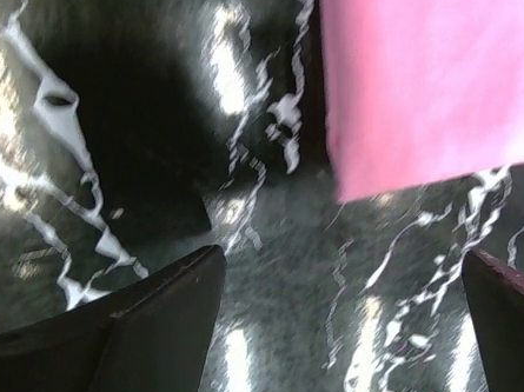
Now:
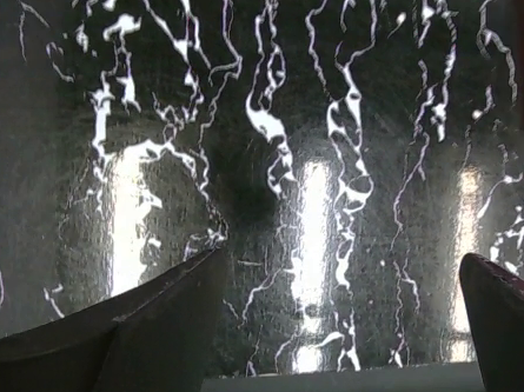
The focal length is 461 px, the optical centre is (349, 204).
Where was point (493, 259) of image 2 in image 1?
[392, 337]
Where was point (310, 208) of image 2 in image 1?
hidden
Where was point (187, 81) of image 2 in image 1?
out of view
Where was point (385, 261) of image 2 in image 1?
hidden
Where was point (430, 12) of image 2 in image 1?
out of view
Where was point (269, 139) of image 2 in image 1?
out of view
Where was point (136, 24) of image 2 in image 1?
out of view
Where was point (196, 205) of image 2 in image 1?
out of view
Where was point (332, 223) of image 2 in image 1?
hidden
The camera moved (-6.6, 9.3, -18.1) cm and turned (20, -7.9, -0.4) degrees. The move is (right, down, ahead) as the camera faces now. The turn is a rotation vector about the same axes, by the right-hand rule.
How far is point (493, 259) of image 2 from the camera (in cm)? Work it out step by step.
In image 1: (392, 337)
Lens distortion: small
With the camera's turn undone = (392, 337) rotated by (-20, 7.9, 0.4) degrees = (471, 548)
Disparity in y = 548 - 259 = 289 px
Pixels from centre = 548 - 204 = 344 px
Depth = (focal length * move down - pixels from centre * move ahead) / disparity = (461 * 9.3 - 344 * (-18.1)) / 289 = (4287.3 - (-6226.4)) / 289 = 10513.7 / 289 = 36.4 cm
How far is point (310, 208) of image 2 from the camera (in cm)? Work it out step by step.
In image 1: hidden, so can't triangulate
Depth by eye ~ 32.0 cm
